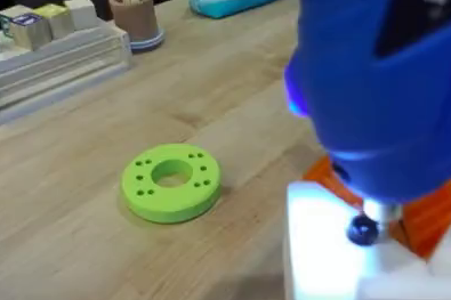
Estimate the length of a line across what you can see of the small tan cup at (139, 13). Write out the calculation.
True size ~ 5.6 cm
Edge pixels: (114, 19), (155, 11)
Size in pixels = sqrt((155 - 114)**2 + (19 - 11)**2) = 42 px
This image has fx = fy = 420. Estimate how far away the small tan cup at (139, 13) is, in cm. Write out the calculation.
Depth = focal length * true size / size in pixels = 420 * 5.6 / 42 = 56.0 cm
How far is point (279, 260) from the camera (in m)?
0.334
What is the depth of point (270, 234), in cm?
35.5
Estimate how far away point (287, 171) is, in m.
0.418
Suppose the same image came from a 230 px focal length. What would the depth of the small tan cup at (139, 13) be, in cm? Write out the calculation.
Depth = focal length * true size / size in pixels = 230 * 5.6 / 42 = 30.7 cm
